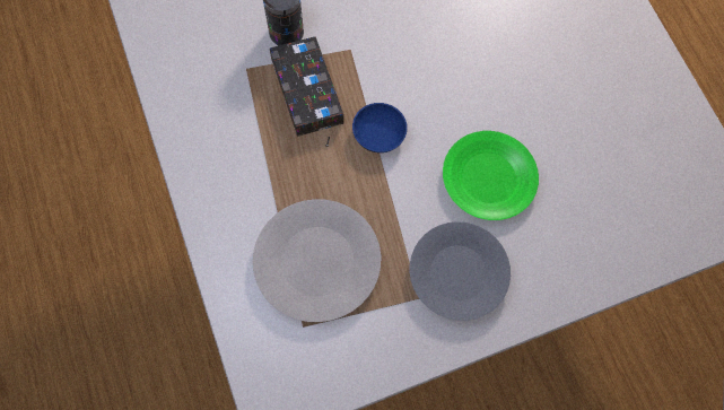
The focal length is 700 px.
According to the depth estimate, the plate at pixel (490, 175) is 126 centimeters from the camera.
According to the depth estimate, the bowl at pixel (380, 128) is 129 centimeters from the camera.
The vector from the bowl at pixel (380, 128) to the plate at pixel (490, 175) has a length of 22 centimeters.
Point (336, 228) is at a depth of 122 centimeters.
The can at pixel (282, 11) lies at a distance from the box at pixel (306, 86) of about 13 centimeters.
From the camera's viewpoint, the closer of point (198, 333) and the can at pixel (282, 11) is the can at pixel (282, 11).
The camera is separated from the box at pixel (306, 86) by 128 centimeters.
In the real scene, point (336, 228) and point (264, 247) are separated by 13 centimeters, point to point.
